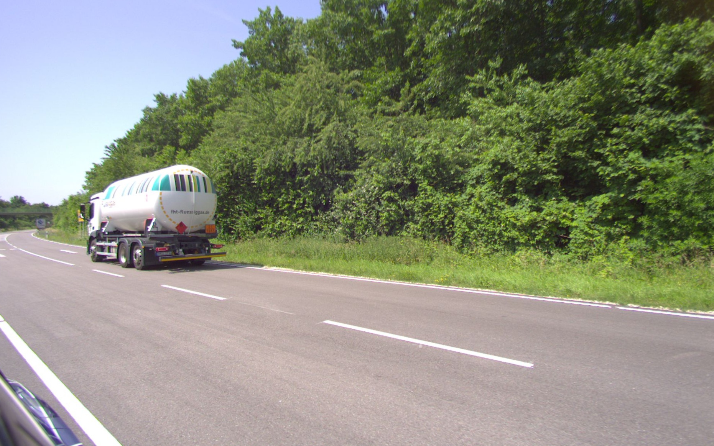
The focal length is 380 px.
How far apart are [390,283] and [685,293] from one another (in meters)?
5.93

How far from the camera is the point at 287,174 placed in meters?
20.7

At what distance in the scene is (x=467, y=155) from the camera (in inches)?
603

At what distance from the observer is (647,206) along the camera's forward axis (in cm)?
1071

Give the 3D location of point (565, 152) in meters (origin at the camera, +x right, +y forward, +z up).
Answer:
(6.35, 11.83, 2.09)

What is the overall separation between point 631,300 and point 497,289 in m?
2.53

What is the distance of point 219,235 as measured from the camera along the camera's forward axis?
1206 cm

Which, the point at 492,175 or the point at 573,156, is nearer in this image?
the point at 573,156

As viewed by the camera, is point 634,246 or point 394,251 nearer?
point 634,246

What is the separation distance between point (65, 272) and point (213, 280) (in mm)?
6972

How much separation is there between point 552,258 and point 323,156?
11835mm

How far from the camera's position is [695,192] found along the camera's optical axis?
978cm

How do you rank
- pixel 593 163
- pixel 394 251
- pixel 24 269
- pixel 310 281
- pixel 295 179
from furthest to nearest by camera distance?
pixel 295 179, pixel 24 269, pixel 394 251, pixel 593 163, pixel 310 281

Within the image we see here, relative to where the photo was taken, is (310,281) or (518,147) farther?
(518,147)

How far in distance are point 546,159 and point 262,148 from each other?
17600 mm

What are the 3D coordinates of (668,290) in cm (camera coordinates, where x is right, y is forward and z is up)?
(621, 779, -130)

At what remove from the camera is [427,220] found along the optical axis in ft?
50.0

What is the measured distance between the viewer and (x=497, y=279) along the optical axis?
980cm

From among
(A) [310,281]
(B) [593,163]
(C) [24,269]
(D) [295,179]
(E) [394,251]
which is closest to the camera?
(A) [310,281]

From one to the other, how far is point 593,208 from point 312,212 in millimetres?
12303

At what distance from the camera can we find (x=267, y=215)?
21.6m

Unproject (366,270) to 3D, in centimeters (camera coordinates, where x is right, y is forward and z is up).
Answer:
(30, 1173, -142)

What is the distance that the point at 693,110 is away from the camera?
9794mm
